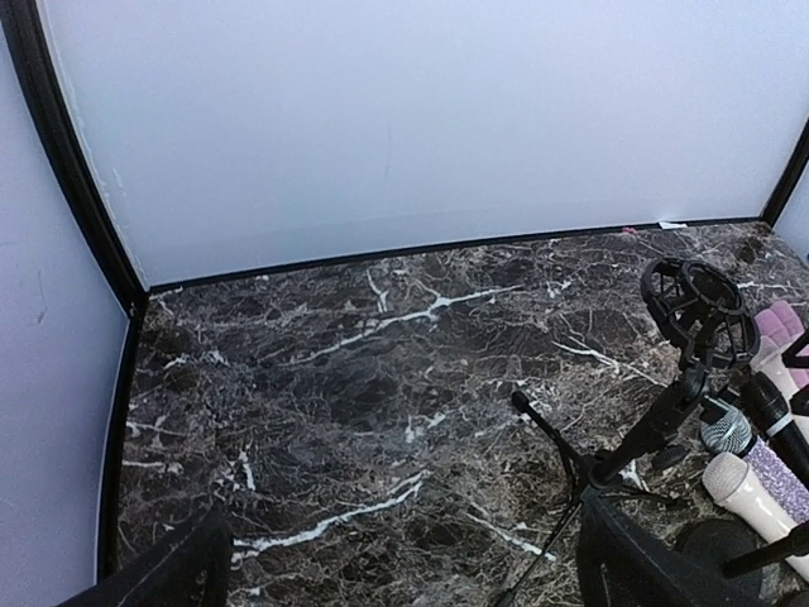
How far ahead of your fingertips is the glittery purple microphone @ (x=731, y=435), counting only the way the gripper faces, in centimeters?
About 17.8 centimeters
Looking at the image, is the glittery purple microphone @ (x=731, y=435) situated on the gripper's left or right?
Right
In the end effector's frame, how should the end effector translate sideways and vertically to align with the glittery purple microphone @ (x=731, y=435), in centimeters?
Right by 32.2 centimeters, then down by 15.7 centimeters
